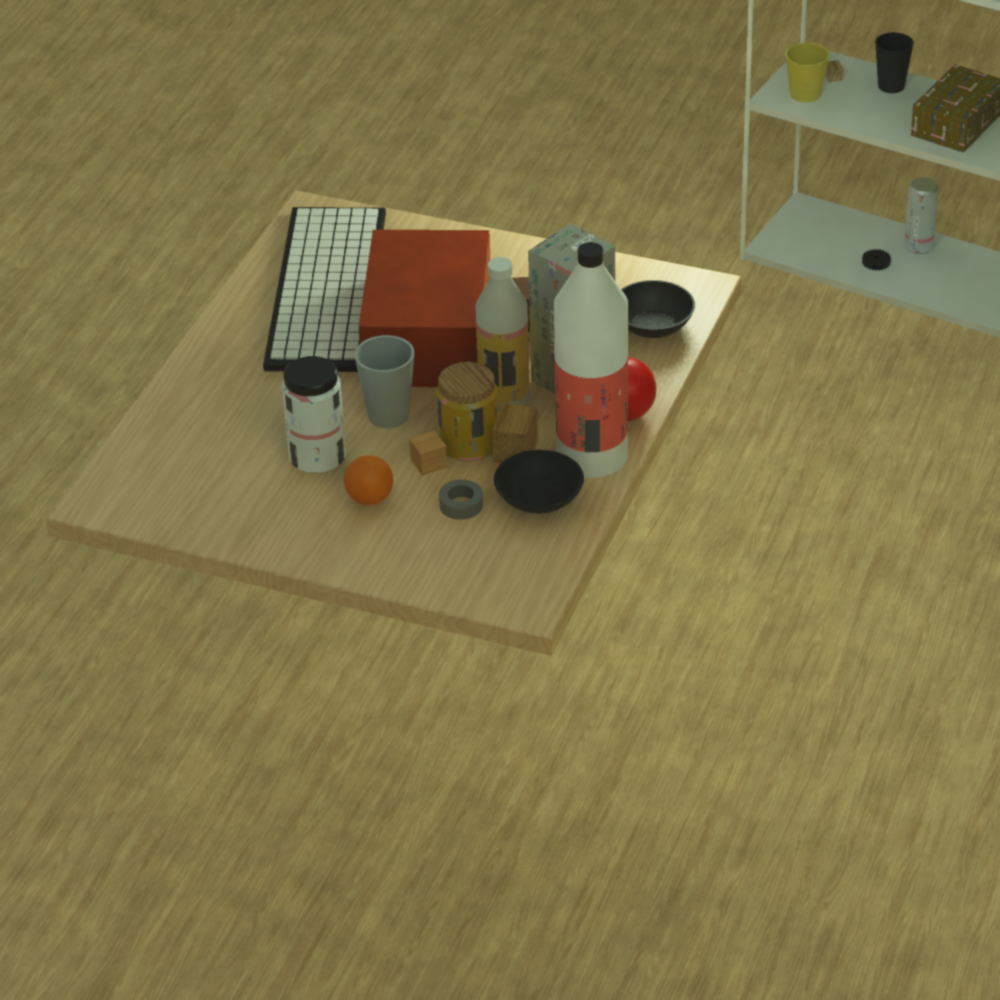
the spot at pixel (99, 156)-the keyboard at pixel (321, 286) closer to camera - The keyboard at pixel (321, 286).
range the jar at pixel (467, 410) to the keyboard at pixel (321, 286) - 42 centimeters.
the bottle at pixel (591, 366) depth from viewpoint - 336 centimeters.
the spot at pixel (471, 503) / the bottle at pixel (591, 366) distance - 22 centimeters.
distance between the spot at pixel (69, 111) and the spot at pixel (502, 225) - 95 centimeters.
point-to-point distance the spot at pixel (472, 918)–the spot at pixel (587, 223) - 169 centimeters.
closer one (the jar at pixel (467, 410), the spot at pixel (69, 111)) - The jar at pixel (467, 410).
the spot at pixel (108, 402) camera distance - 482 centimeters.
